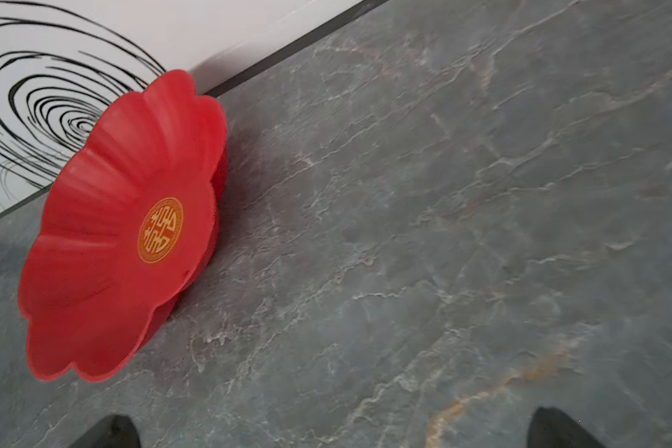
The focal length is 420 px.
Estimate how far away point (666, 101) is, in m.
0.208
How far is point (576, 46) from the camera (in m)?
0.243
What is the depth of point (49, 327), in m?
0.342
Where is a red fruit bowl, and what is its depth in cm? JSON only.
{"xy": [129, 221], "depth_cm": 42.3}
